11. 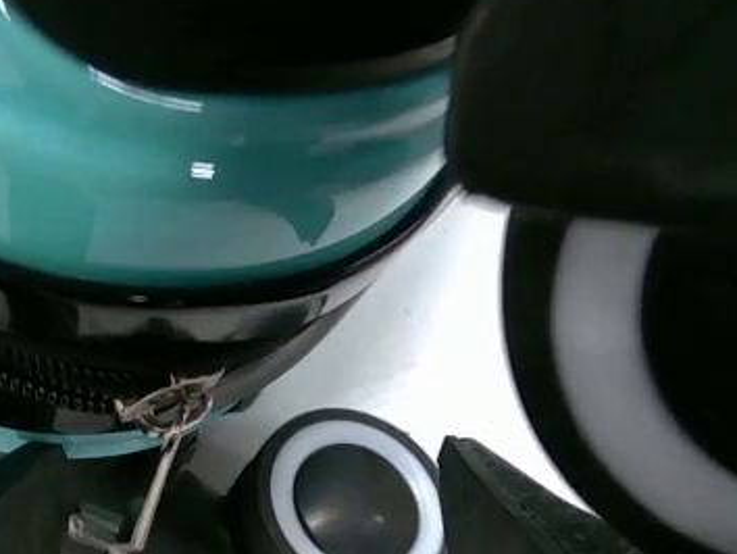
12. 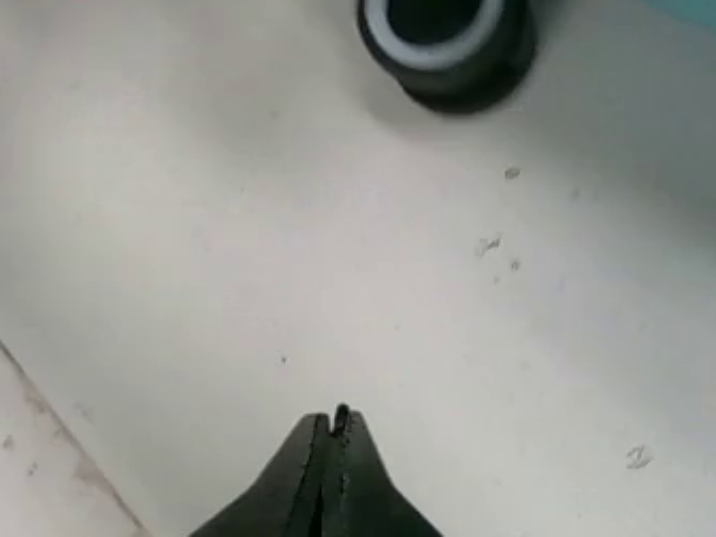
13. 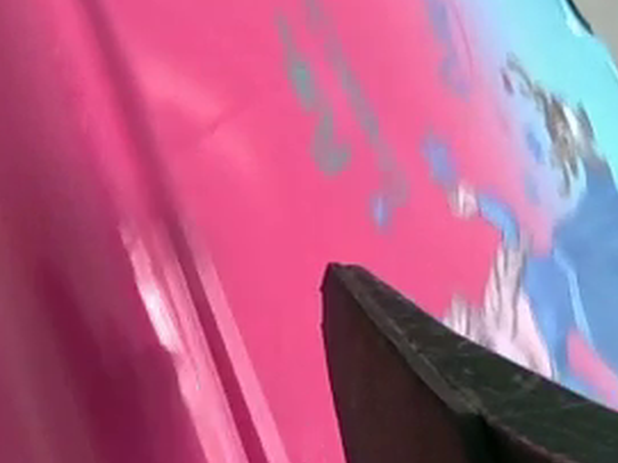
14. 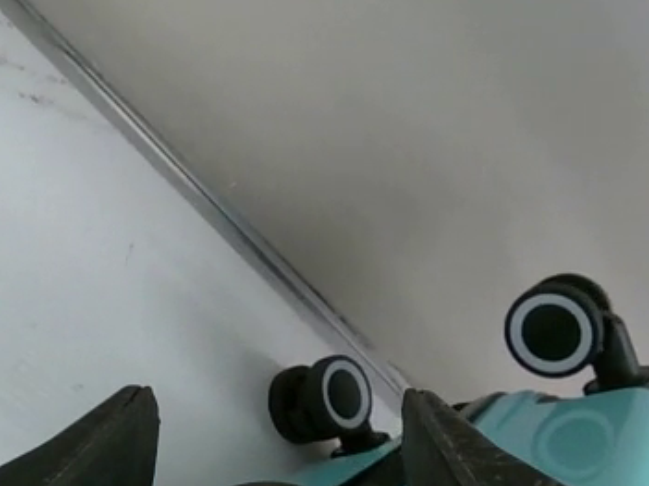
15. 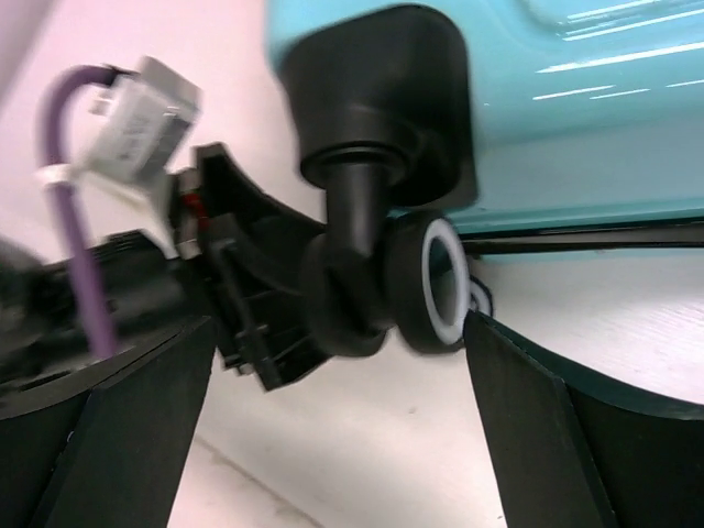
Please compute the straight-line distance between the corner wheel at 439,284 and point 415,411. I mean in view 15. Around 7.6 inches, point to point.
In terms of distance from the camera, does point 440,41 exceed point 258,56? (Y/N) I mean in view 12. N.
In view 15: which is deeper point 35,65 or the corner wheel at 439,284 Point 35,65, I'd say.
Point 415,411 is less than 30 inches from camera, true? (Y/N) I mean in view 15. Y.
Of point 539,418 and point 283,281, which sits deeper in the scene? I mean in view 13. It would be point 283,281.
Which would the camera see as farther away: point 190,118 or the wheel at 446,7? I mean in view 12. Point 190,118 is the farther one.
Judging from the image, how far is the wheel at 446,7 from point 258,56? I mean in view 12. 3.8 inches
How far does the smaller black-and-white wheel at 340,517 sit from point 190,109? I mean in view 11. Looks like 5.0 inches.
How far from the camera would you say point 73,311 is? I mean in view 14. About 14.8 inches.
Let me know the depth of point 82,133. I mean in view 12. Looks like 15.6 inches.
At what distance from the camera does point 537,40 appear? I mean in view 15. Somewhere near 5.5 inches.
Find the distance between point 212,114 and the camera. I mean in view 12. I'd estimate 14.4 inches.
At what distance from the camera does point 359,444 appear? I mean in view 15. Depth: 13.7 inches.
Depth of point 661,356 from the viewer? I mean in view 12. The depth is 10.7 inches.
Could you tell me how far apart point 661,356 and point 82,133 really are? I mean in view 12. They're about 10.9 inches apart.
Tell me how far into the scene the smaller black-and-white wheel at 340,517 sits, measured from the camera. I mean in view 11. Close to 7.4 inches.
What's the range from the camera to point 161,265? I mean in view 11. Close to 3.9 inches.
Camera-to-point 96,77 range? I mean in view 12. Around 15.7 inches.
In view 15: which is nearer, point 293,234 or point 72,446 Point 72,446 is the nearer one.
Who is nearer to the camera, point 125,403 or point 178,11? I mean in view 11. Point 178,11 is closer.
